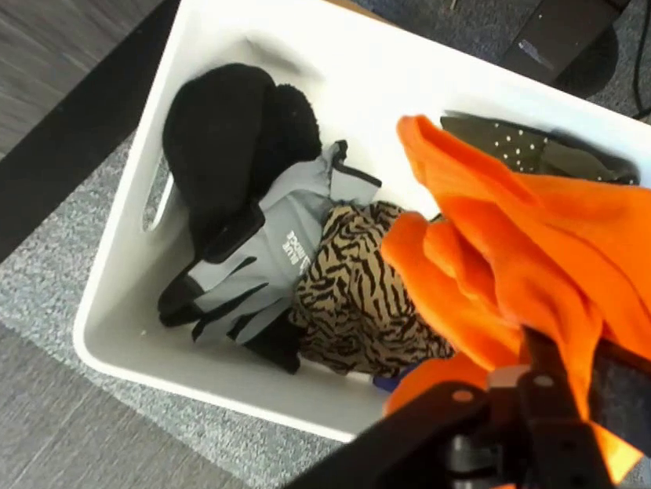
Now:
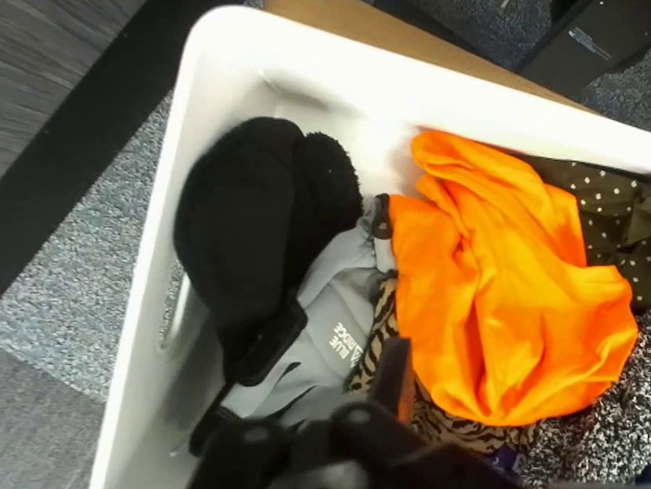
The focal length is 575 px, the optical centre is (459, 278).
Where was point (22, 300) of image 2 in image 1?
[17, 270]
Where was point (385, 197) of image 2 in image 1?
[343, 143]
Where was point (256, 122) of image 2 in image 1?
[236, 65]
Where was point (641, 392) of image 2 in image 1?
hidden
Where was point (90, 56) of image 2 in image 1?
[105, 46]
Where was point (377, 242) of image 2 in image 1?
[334, 176]
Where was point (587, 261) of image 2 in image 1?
hidden
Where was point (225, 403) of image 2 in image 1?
[191, 273]
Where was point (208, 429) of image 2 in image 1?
[175, 293]
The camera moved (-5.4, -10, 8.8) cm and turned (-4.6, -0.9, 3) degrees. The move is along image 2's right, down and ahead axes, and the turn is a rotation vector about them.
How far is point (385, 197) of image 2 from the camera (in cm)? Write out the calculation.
Match in image 1: (343, 143)
Lens distortion: small
Corrected for the turn = (343, 143) rotated by (4.6, 0.9, -3) degrees = (342, 100)
Shift in y = 100 − 197 = -97 px
Pixels from centre = 100 − 278 = -178 px
Depth = (focal length × move down − pixels from centre × move ahead) / shift = (575 × (-10) − (-178) × 8.8) / (-97) = (-5750 − (-1566.4)) / (-97) = -4183.6 / (-97) = 43.1 cm
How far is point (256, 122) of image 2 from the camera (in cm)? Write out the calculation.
Match in image 1: (236, 65)
Lens distortion: small
Corrected for the turn = (236, 65) rotated by (4.6, 0.9, -3) degrees = (227, 25)
Shift in y = 25 − 122 = -97 px
Pixels from centre = 25 − 278 = -253 px
Depth = (focal length × move down − pixels from centre × move ahead) / shift = (575 × (-10) − (-253) × 8.8) / (-97) = (-5750 − (-2226.4)) / (-97) = -3523.6 / (-97) = 36.3 cm
